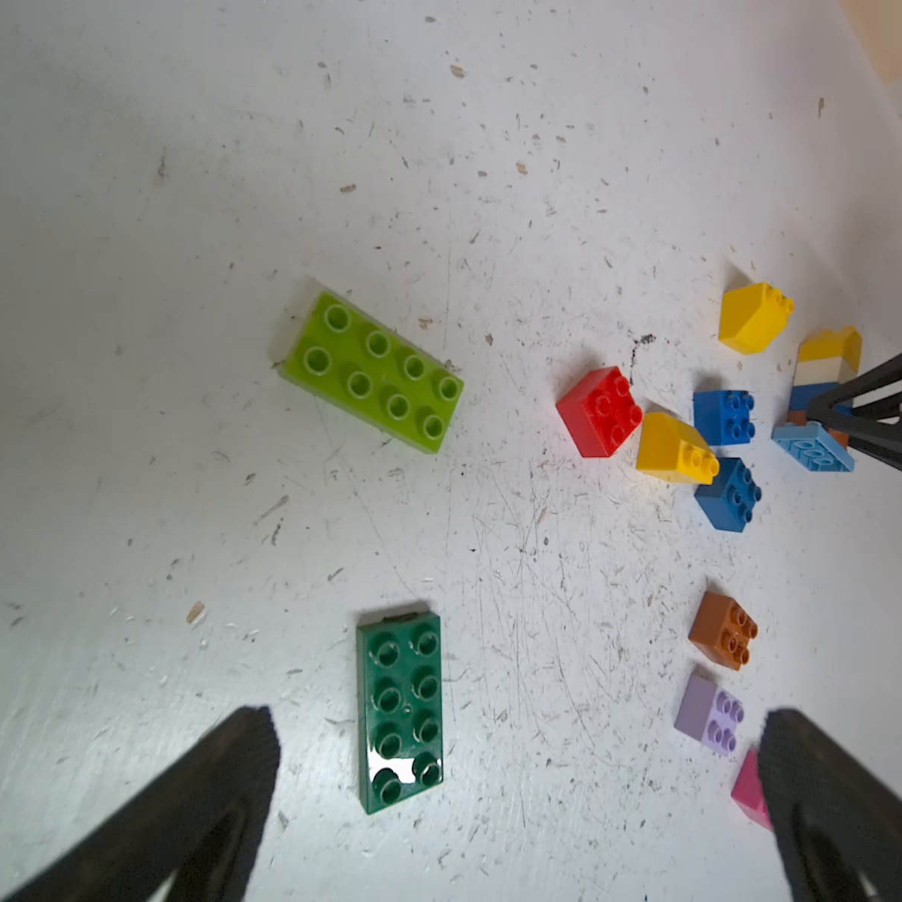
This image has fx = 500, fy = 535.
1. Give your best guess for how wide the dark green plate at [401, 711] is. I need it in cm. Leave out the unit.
3.3
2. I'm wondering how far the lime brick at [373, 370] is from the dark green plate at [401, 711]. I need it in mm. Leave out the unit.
122
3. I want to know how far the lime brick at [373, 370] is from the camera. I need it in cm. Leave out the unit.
18.6
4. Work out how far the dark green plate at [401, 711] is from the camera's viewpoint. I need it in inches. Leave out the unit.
7.6
